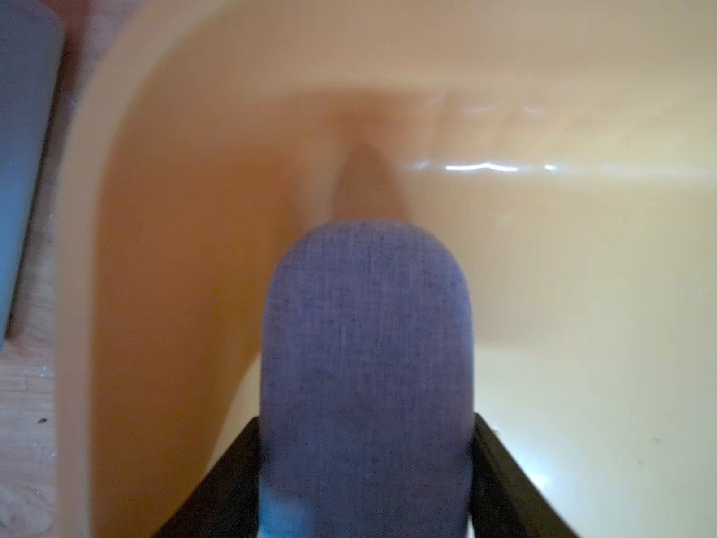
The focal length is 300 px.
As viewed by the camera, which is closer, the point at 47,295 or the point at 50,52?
the point at 50,52

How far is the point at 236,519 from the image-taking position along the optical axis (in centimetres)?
7.3

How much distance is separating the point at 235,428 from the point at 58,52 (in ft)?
0.50

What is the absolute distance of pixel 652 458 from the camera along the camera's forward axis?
0.399ft

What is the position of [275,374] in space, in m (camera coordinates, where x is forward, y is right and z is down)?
(0.080, -0.022, 0.026)

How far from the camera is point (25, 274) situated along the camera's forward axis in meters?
0.13

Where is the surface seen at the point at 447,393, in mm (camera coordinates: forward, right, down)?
(79, 23, 30)

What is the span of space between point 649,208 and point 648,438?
86 mm

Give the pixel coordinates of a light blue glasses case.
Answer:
(364,349)

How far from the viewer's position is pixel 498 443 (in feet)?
0.26

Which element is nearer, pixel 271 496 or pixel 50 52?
pixel 271 496

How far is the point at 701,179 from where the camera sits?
0.10 metres

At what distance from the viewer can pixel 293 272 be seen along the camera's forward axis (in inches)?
3.31

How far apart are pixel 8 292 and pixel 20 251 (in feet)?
0.05

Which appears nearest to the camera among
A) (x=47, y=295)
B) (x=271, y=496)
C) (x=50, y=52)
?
(x=271, y=496)

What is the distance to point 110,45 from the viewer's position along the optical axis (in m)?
0.12

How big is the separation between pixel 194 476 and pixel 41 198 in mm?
128

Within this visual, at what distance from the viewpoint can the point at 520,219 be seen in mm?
111
